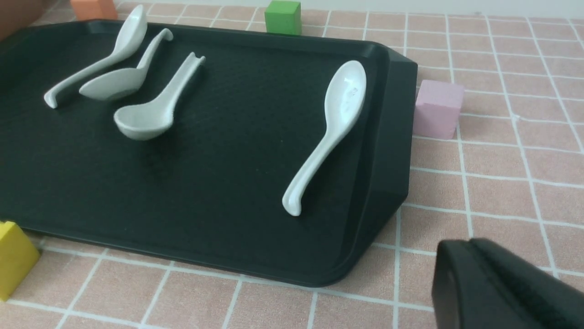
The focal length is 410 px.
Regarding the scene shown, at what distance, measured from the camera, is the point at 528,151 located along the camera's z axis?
0.35 meters

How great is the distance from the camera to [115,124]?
39.0cm

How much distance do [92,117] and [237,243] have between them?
0.717 feet

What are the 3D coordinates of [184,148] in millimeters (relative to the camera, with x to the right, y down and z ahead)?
(-102, -21, 362)

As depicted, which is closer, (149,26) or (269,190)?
(269,190)

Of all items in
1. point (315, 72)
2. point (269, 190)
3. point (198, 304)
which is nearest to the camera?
point (198, 304)

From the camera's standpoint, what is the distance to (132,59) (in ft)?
1.53

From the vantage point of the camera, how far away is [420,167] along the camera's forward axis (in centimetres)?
33.8

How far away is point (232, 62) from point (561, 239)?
0.35m

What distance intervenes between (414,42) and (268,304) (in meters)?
0.37

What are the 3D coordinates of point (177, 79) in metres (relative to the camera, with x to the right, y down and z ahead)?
(-0.124, -0.093, 0.418)

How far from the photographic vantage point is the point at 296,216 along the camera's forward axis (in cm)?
30.1

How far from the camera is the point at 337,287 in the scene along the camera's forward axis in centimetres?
26.2

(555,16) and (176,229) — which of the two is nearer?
(176,229)

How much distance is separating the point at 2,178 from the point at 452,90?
385mm

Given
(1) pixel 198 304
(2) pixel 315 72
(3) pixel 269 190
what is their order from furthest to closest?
(2) pixel 315 72
(3) pixel 269 190
(1) pixel 198 304

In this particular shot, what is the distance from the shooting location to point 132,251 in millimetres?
278

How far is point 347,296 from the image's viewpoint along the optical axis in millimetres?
257

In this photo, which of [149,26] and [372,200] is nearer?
[372,200]

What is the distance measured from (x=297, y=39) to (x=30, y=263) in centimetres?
33.4

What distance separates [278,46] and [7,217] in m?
0.31

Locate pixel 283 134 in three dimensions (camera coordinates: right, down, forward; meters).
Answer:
(-0.016, -0.034, 0.369)

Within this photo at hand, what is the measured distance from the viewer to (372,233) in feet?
0.87
